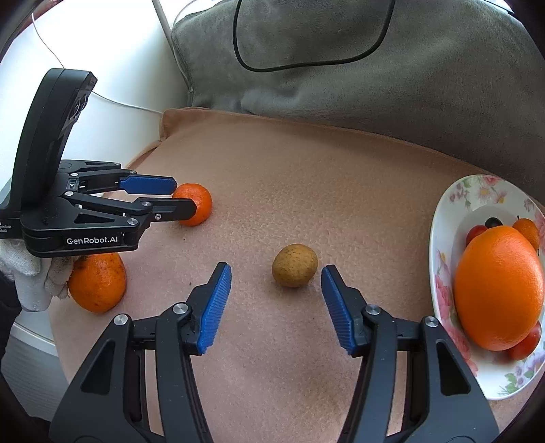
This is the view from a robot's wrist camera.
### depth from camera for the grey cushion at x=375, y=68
The depth is 13.2 cm.

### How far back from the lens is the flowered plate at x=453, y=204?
I'd say 11.3 cm.

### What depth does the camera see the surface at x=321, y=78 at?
That's 17.6 cm.

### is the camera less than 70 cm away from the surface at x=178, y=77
Yes

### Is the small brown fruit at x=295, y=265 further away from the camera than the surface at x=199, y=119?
No

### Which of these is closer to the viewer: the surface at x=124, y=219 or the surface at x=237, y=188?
Pretty sure it's the surface at x=124, y=219.

